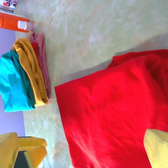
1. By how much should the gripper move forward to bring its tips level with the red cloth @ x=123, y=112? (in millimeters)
About 93 mm.
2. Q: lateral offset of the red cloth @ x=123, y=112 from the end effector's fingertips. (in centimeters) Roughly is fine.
6 cm right.
